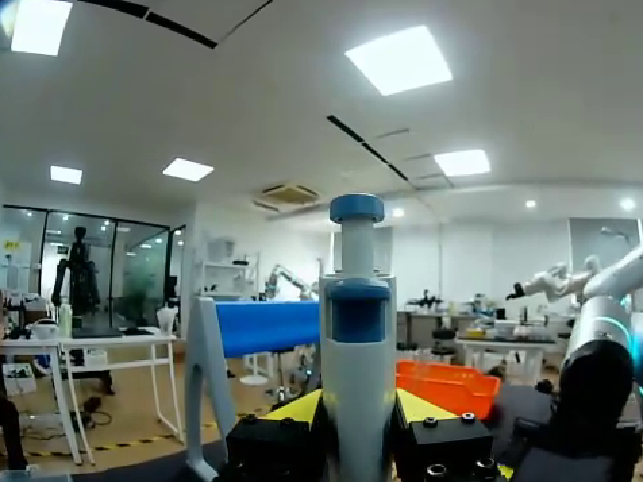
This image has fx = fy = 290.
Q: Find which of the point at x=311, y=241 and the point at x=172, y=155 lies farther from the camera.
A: point at x=311, y=241
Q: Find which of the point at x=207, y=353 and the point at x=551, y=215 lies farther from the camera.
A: point at x=551, y=215
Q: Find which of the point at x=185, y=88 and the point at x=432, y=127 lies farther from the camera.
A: point at x=432, y=127
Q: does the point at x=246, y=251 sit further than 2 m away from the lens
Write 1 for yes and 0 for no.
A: 1
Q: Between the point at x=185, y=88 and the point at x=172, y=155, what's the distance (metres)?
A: 1.37
